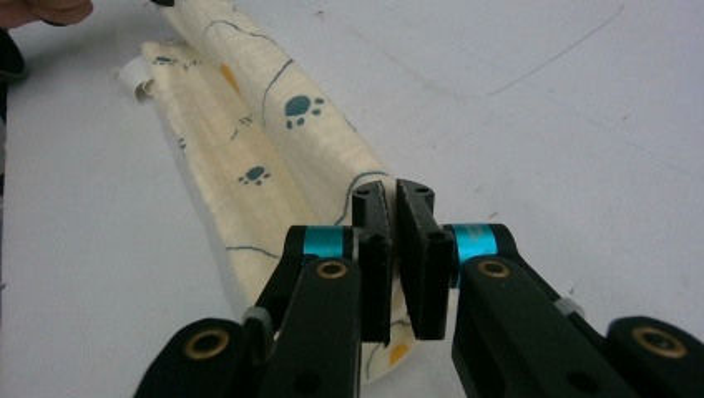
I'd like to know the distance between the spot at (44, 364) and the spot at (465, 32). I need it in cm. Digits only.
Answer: 29.4
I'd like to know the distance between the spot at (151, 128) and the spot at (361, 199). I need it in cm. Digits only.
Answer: 21.1
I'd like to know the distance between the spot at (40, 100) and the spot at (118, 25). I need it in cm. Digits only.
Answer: 10.9
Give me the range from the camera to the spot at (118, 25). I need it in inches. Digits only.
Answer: 14.0
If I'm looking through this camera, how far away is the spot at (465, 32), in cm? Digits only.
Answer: 24.0
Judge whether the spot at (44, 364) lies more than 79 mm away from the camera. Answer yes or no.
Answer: yes
